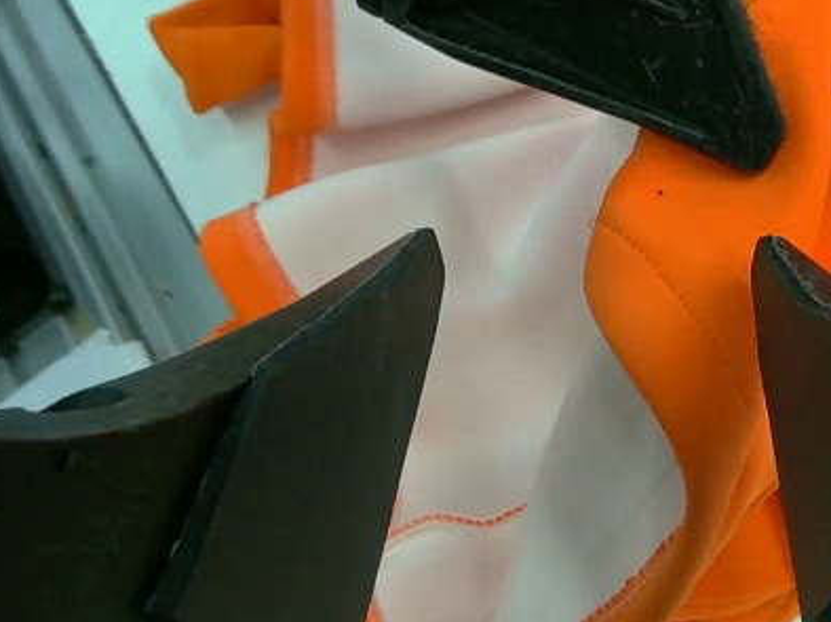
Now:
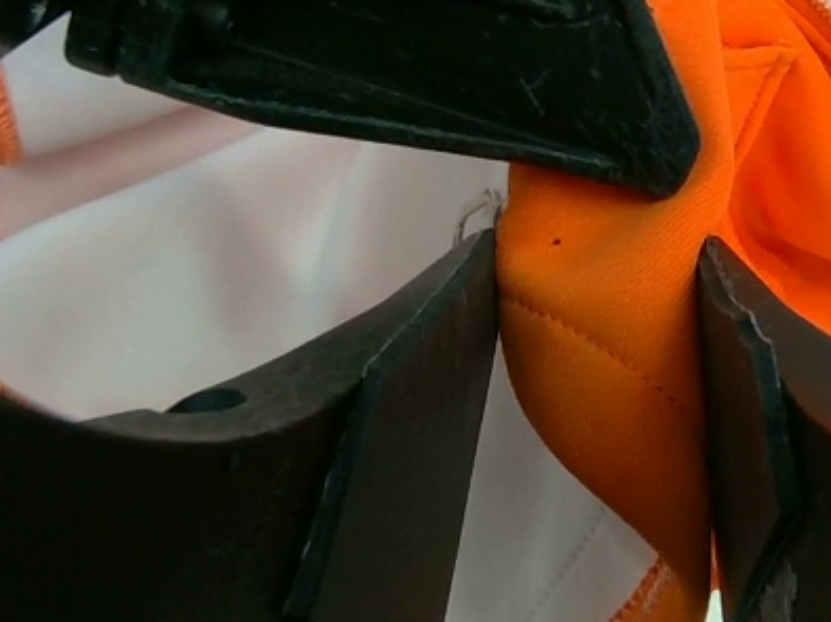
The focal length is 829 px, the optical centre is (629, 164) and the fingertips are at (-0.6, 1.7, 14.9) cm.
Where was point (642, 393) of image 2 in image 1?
[706, 346]
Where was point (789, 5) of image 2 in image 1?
out of view
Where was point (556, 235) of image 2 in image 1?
[660, 187]
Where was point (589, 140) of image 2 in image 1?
[691, 115]
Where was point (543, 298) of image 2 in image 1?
[638, 234]
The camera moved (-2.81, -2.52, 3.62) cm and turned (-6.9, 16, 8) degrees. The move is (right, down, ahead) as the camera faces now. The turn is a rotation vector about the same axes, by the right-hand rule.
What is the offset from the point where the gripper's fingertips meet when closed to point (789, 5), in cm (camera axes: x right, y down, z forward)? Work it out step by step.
Same point in image 1: out of view, so can't triangulate
Depth ≈ 24.3 cm
Right of the camera = (x − centre x) × depth / focal length = (789 − 629) × 24.3 / 829 = 4.7 cm
Down from the camera = (y − centre y) × depth / focal length = (5 − 164) × 24.3 / 829 = -4.7 cm
From the fingertips = (right, down, depth) − fingertips = (4.7, -4.7, 24.3) − (-0.6, 1.7, 14.9) = (5.3, -6.4, 9.4) cm
Between the fingers? no
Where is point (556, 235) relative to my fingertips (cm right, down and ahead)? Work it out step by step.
Same point in image 1: (660, 187)
Lens distortion: small
Without the rotation = (660, 187) rotated by (6.9, -16, -8) degrees = (420, 98)
Disparity in y = 98 − 235 = -137 px
Pixels from centre = 98 − 164 = -66 px
Depth = (focal length × move down − pixels from centre × move ahead) / disparity = (829 × (-2.52) − (-66) × 3.62) / (-137) = (-2089.08 − (-238.92)) / (-137) = -1850.16 / (-137) = 13.5 cm
Right of the camera = (x − centre x) × depth / focal length = (556 − 629) × 13.5 / 829 = -1.2 cm
Down from the camera = (y − centre y) × depth / focal length = (235 − 164) × 13.5 / 829 = 1.2 cm
From the fingertips = (right, down, depth) − fingertips = (-1.2, 1.2, 13.5) − (-0.6, 1.7, 14.9) = (-0.6, -0.5, -1.4) cm
Between the fingers? maybe
